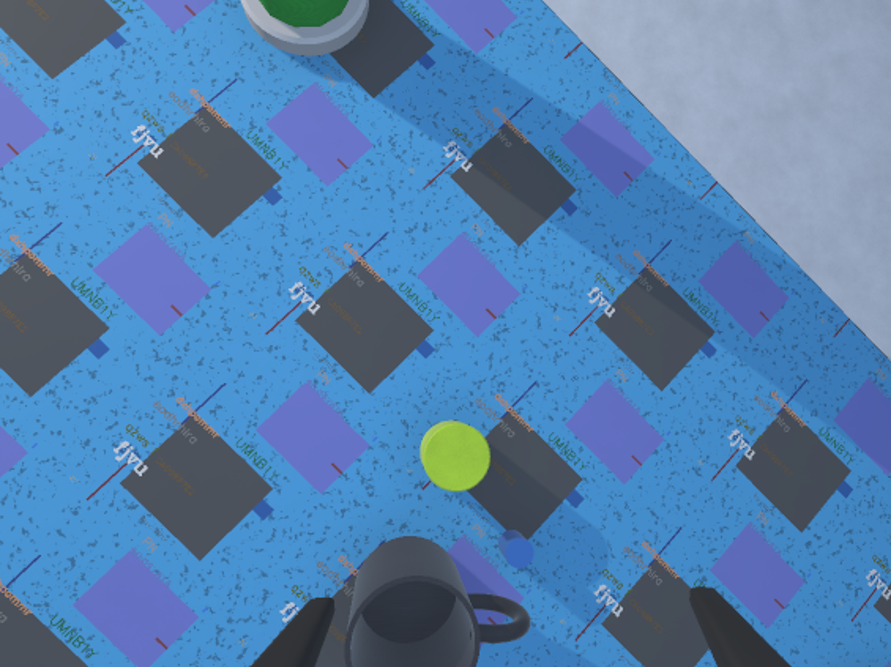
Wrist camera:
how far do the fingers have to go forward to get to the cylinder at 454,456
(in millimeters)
Something like 263 mm.
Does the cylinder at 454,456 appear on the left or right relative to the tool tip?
Pretty sure it's left.
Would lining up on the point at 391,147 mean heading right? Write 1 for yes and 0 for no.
0
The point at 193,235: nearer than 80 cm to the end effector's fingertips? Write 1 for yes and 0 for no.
1
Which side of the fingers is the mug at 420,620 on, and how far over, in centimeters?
Just about 5.7 cm to the left.
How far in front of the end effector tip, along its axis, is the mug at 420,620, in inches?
I'd say 10.7 in.
